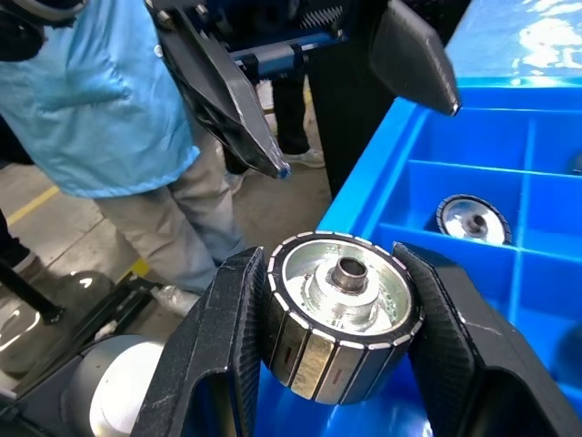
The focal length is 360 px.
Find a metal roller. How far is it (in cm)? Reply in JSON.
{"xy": [342, 313], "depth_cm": 7.3}
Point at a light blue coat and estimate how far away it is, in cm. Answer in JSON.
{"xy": [94, 108], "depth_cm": 58.4}
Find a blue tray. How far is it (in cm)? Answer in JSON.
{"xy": [506, 152], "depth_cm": 20.8}
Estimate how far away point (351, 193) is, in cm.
15.6
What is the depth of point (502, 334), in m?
0.063
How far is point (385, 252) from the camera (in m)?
0.090
